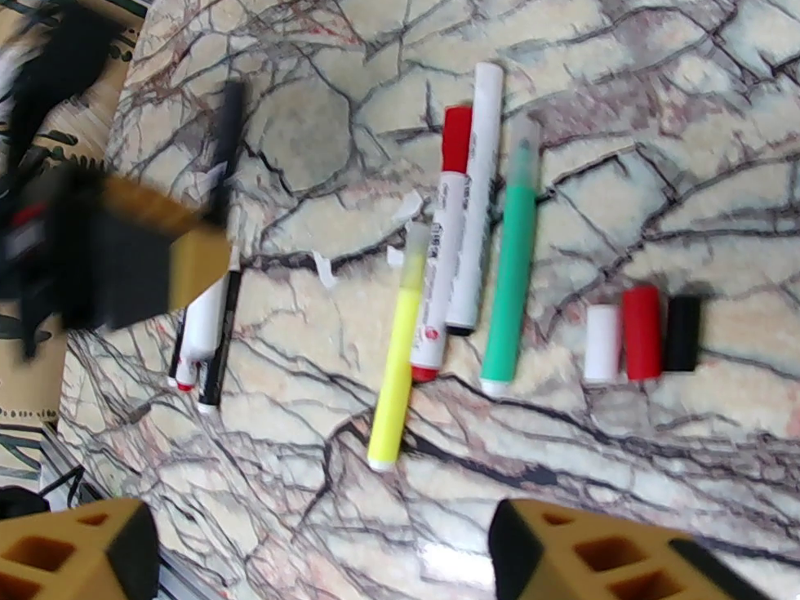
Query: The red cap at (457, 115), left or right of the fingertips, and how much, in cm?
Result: 6.6 cm right
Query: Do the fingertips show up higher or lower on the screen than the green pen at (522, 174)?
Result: lower
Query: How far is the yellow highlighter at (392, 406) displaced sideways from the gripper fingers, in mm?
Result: 30 mm right
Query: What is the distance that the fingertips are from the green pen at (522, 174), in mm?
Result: 199 mm
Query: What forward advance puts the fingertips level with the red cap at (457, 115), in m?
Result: 0.221 m
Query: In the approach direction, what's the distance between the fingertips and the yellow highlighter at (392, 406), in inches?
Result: 5.5 in
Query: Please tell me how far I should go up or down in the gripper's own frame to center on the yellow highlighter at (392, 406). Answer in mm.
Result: 125 mm down
